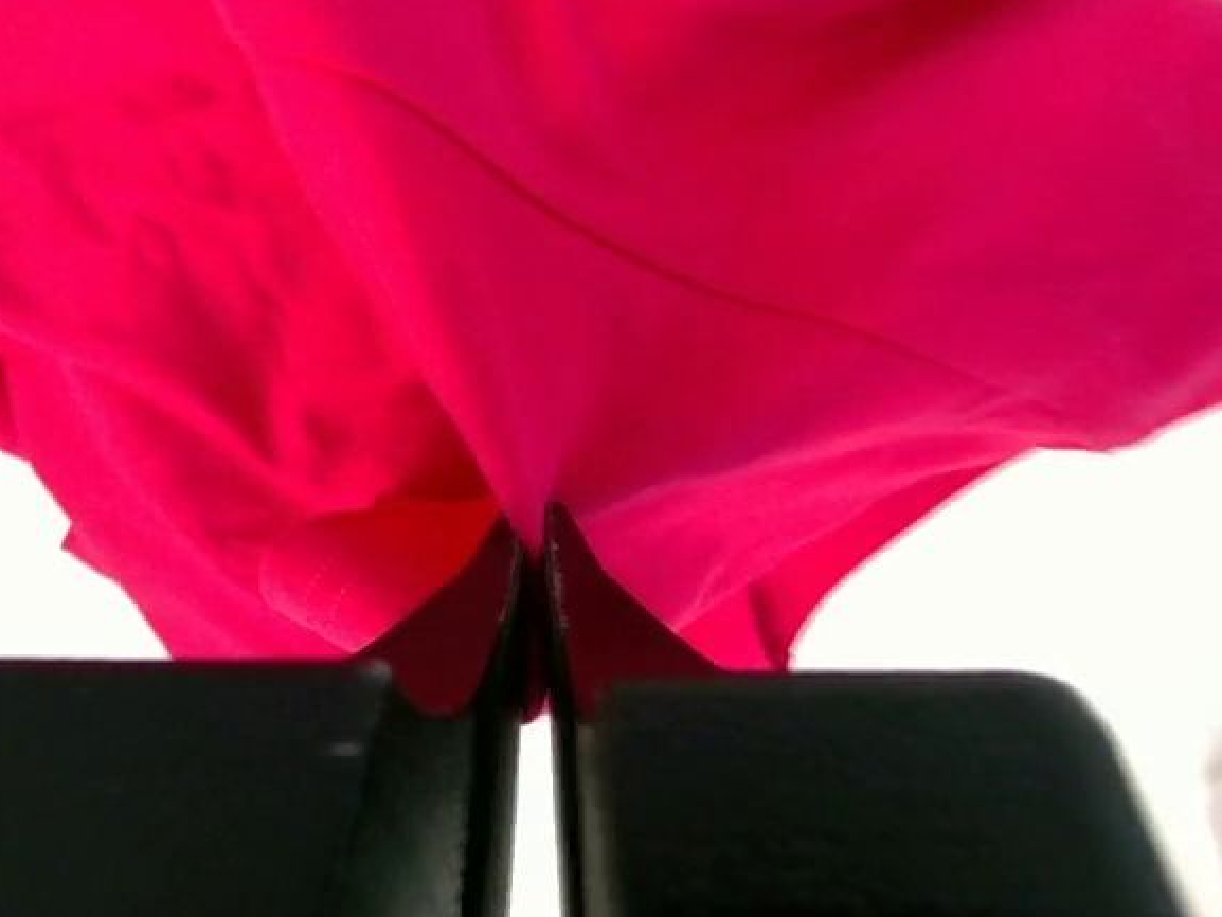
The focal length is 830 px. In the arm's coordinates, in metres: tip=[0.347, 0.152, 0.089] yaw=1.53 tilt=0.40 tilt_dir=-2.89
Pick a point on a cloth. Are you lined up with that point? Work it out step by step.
Cloth: at (339, 238)
Going straight down, the gripper lands at: (546, 455)
Gap right in the image ≈ -0.055 m
Gap up in the image ≈ 0.030 m
Image right, in the arm's axes = (cos(yaw), sin(yaw)) = (cos(1.53), sin(1.53)) = (0.041, 0.999)
Image up, in the arm's axes = (-sin(yaw), cos(yaw)) = (-0.999, 0.041)
Move = gap right × image right + gap up × image up = -0.055 × (0.041, 0.999) + 0.030 × (-0.999, 0.041) = (-0.032, -0.054) m
New position = tip + move = (0.347, 0.152) + (-0.032, -0.054) = (0.315, 0.098) m
Distance to move = √((-0.032)² + (-0.054)²) = 0.063 m
Lined up (within 0.02 m)? 0.063 ≥ 0.02, so no
